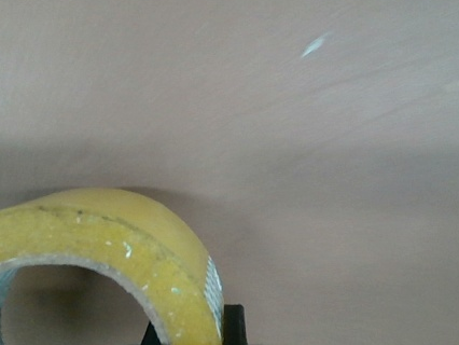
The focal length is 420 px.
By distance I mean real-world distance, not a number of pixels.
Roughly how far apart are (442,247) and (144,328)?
0.148 metres

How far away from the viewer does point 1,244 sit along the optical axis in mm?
122

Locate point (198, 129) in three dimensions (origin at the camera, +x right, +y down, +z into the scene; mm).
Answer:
(-14, -19, 186)

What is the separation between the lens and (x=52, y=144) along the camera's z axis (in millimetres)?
182

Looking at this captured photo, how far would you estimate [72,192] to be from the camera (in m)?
0.171

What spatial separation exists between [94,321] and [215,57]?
132 millimetres

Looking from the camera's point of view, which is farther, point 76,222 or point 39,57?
point 39,57

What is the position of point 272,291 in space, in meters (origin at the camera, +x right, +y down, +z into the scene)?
(0.021, 0.056, 0.196)

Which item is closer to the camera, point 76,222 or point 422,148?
point 76,222

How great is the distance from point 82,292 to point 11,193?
0.054 metres

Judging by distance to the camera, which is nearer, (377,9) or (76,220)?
(76,220)

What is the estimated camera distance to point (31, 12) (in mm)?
176

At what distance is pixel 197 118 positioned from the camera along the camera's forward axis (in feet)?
0.608

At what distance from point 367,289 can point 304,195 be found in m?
0.056

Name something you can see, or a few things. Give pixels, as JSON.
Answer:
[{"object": "tape", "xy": [41, 272]}]

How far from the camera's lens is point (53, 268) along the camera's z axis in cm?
18.6

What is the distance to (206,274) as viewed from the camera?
148 mm

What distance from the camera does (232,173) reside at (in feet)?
0.620
